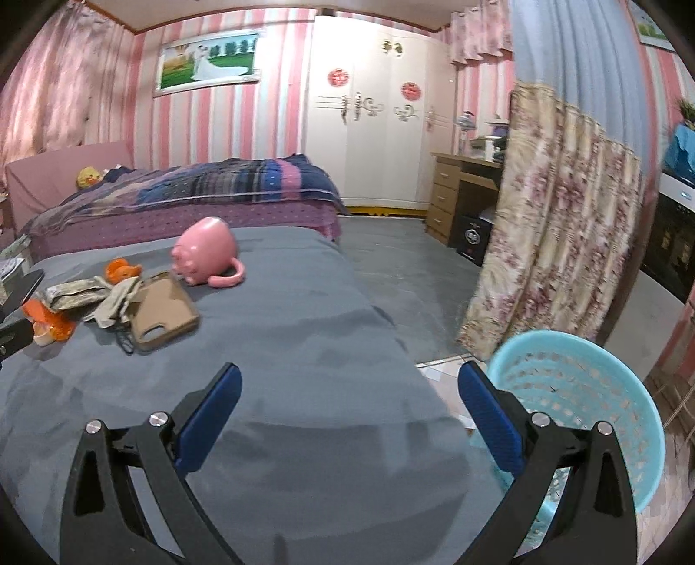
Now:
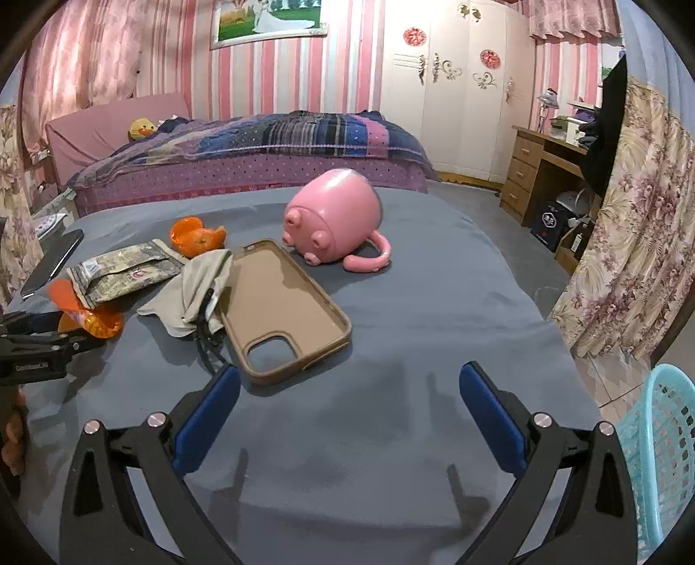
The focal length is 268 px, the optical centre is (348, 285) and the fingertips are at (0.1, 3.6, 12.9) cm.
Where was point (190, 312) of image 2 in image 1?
[111, 312]
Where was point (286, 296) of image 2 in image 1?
[169, 304]
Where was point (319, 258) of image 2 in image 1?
[194, 280]
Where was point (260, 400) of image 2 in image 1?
[143, 357]
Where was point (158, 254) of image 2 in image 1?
[97, 285]
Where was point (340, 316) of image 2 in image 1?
[194, 311]
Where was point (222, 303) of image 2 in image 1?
[133, 309]
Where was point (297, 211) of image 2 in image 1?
[177, 248]
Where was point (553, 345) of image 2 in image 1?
[358, 324]
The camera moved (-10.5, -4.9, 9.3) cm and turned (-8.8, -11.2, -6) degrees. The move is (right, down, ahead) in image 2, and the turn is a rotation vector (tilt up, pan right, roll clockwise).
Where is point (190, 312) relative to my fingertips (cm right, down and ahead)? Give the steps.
Same point in image 1: (111, 312)
Lens distortion: noticeable, but triangulation still works here
With the camera's turn undone = (111, 312) rotated by (8.8, 11.2, 6) degrees = (192, 251)
Shift in y = 251 − 312 = -61 px
Pixels from centre = 251 − 285 = -34 px
Depth = (focal length × move down − pixels from centre × move ahead) ÷ shift = (268 × (-4.9) − (-34) × 9.3) ÷ (-61) = (-1313.2 − (-316.2)) ÷ (-61) = -997 ÷ (-61) = 16.3 cm
Right of the camera ≈ -11.0 cm
Down from the camera ≈ 1.9 cm
From the fingertips = (right, down, depth) − fingertips = (-11.0, 1.9, 16.3) − (0.1, 3.6, 12.9) = (-11.1, -1.7, 3.4) cm
Between the fingers? no
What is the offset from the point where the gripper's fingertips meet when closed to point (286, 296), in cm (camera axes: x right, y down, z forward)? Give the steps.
Same point in image 1: (169, 304)
Lens distortion: too large to triangulate
Estimated depth ≈ 20.2 cm
Right of the camera = (x − centre x) × depth ÷ focal length = (286 − 348) × 20.2 ÷ 268 = -4.7 cm
Down from the camera = (y − centre y) × depth ÷ focal length = (296 − 285) × 20.2 ÷ 268 = 0.8 cm
From the fingertips = (right, down, depth) − fingertips = (-4.7, 0.8, 20.2) − (0.1, 3.6, 12.9) = (-4.8, -2.8, 7.3) cm
Between the fingers? no
